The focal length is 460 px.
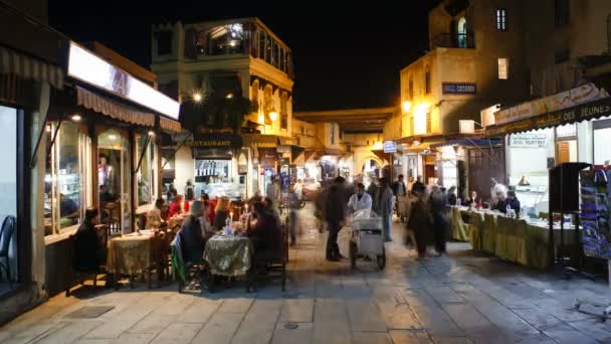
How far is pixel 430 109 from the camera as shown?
25.2m

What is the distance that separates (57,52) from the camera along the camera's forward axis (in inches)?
258

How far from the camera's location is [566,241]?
8930mm

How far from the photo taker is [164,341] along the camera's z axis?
5.52 metres

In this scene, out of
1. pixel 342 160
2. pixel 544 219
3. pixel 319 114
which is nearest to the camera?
pixel 544 219

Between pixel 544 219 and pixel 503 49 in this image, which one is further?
pixel 503 49

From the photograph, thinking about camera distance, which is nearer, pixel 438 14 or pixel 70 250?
pixel 70 250

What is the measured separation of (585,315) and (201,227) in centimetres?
613

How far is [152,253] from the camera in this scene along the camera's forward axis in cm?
848

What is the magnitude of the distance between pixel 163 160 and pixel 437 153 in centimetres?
1215

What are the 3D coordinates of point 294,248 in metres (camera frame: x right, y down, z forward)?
(-0.28, 2.07, 12.48)

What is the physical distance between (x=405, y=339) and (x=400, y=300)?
173cm

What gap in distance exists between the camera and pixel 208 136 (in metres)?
17.3

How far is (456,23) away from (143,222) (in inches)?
862

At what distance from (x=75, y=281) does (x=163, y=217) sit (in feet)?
11.4

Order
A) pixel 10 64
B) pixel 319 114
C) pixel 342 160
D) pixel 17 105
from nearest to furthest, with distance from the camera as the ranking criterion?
pixel 10 64
pixel 17 105
pixel 319 114
pixel 342 160

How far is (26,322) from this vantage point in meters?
6.38

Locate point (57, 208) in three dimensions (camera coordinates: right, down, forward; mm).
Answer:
(-4509, 668, 8430)

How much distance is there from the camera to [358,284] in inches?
327

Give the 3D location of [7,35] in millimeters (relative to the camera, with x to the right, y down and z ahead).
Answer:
(-3621, -1655, 5629)

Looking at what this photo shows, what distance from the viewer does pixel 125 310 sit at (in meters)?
6.87

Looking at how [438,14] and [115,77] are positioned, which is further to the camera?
[438,14]

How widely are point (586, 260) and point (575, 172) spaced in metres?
1.70
